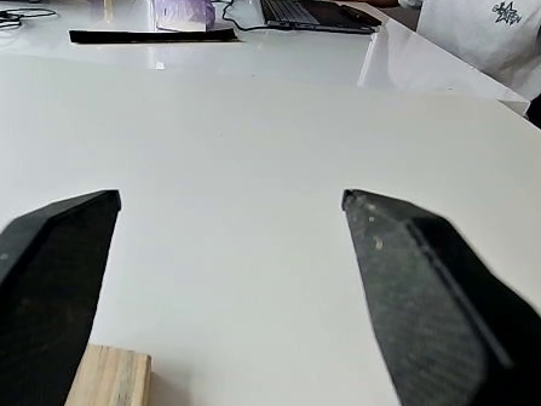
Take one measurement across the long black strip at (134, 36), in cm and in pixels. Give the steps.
True size: about 26.5 cm
Edges: (70, 38), (235, 34)
Size in pixels = sqrt((235 - 70)^2 + (38 - 34)^2) = 165 px
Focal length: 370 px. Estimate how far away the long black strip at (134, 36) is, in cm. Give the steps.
Distance = focal length * true size / size in pixels = 370 * 26.5 / 165 = 59.4 cm
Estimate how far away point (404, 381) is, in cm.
6.9
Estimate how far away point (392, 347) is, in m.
0.074
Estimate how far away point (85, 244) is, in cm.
8.1
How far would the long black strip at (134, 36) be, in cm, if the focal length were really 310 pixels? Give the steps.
Distance = focal length * true size / size in pixels = 310 * 26.5 / 165 = 49.8 cm
